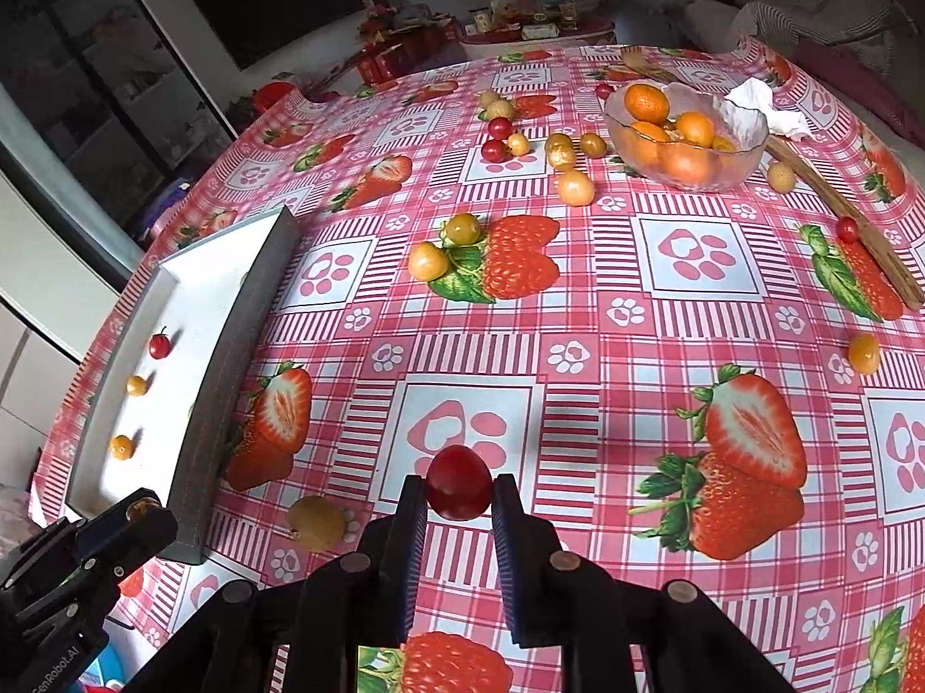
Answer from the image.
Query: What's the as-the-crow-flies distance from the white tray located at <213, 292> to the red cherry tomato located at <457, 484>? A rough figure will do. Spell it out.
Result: thirty-four centimetres
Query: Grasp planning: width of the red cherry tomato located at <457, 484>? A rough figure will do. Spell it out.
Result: two centimetres
